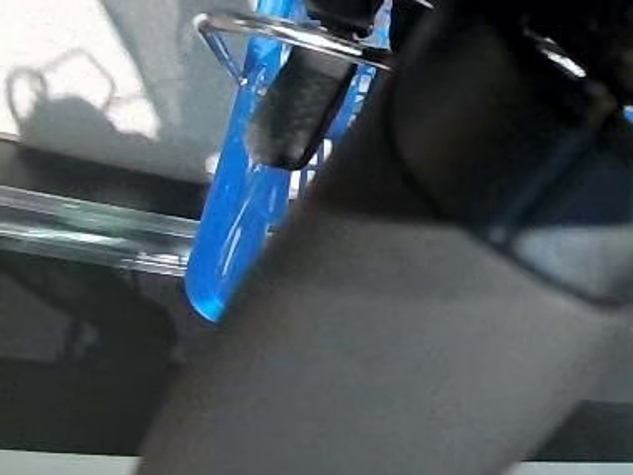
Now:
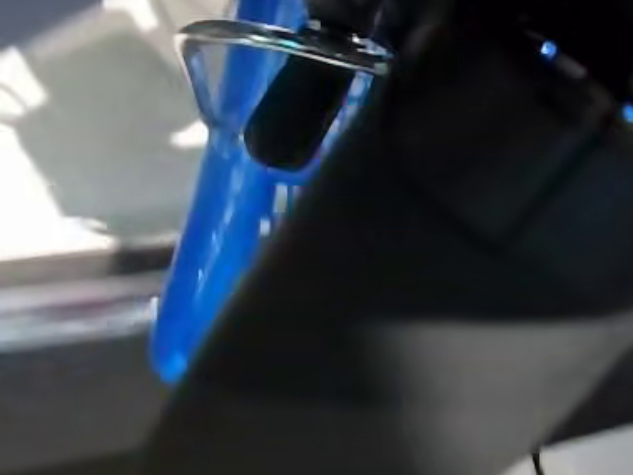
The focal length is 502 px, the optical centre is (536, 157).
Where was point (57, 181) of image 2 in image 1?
out of view
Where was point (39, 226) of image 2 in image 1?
out of view
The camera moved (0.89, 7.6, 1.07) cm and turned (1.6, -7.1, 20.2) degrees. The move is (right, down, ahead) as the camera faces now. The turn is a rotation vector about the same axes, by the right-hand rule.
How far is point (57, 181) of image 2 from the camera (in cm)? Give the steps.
In image 1: out of view, so can't triangulate
Depth ≈ 48.6 cm
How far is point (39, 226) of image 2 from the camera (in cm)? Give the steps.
In image 1: out of view, so can't triangulate
Depth ≈ 49.5 cm
